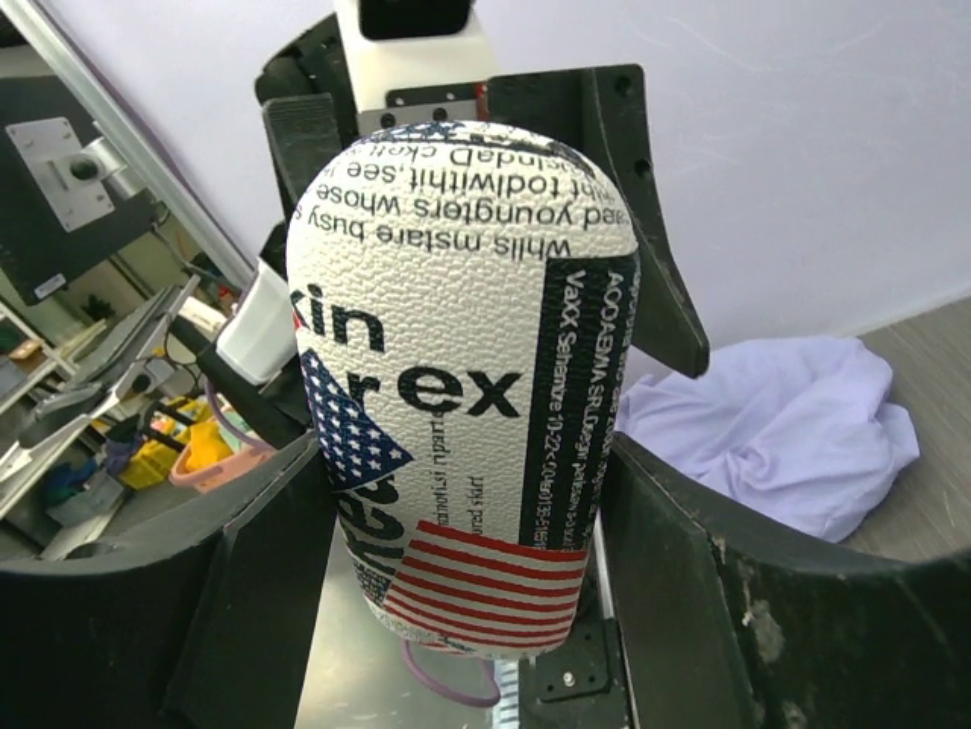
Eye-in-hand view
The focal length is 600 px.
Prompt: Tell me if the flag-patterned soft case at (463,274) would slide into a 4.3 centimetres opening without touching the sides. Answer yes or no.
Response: No.

